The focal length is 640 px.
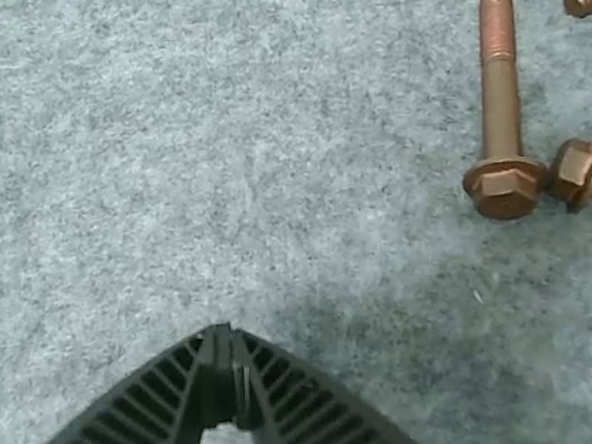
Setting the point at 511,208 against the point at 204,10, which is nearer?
the point at 511,208

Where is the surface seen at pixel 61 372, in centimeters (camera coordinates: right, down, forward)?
(-6.4, 4.1, 17.3)

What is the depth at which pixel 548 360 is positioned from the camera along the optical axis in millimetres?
160

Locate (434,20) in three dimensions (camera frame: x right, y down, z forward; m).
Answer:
(0.044, -0.064, 0.207)

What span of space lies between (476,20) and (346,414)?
0.491 ft

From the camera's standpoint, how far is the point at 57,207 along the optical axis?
19.4 centimetres

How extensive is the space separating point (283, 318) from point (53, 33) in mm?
134

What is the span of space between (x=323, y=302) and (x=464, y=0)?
4.28 inches

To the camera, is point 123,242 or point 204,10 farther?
point 204,10

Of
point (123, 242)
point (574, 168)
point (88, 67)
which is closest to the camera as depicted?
point (574, 168)

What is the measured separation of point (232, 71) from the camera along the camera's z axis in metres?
0.208

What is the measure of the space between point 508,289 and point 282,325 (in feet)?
0.195

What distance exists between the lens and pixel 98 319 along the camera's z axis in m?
0.178

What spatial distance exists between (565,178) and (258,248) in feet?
0.268

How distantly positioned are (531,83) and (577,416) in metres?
0.095

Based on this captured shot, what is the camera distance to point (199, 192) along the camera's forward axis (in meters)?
0.191

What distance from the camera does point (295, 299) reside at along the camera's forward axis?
0.570ft

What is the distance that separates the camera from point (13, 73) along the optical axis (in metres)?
0.218

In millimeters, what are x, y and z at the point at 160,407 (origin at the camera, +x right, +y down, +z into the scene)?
(-22, 29, 100)

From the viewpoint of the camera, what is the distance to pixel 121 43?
219 mm

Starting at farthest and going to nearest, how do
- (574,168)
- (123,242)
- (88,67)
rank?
1. (88,67)
2. (123,242)
3. (574,168)

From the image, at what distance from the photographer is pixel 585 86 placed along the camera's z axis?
19.0cm
